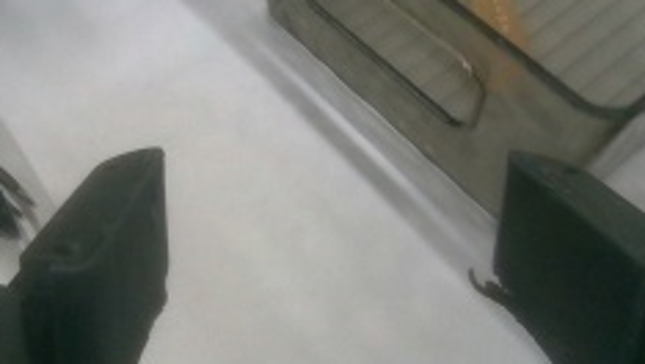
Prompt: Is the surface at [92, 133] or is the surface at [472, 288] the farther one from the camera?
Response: the surface at [92, 133]

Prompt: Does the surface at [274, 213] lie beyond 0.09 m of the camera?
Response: yes

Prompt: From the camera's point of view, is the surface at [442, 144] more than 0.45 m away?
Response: no

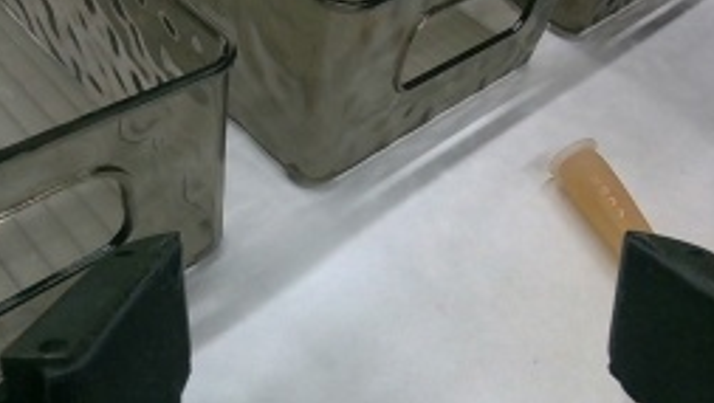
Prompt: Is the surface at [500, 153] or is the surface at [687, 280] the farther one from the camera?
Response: the surface at [500, 153]

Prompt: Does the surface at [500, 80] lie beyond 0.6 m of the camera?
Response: no

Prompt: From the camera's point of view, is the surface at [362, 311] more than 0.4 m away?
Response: no

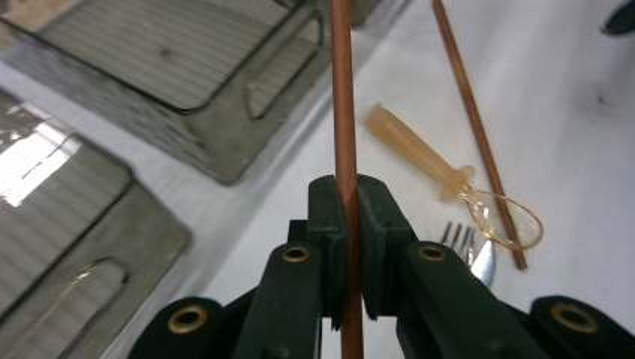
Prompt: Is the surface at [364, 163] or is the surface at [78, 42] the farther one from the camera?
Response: the surface at [78, 42]

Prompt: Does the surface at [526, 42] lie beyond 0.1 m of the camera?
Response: yes

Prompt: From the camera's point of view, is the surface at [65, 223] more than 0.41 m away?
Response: no

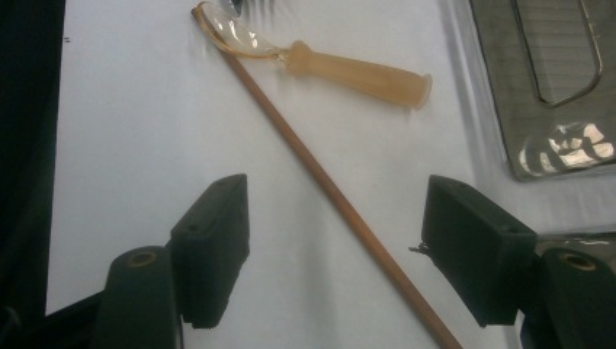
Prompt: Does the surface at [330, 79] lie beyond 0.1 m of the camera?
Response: yes

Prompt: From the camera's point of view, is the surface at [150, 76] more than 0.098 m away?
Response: yes

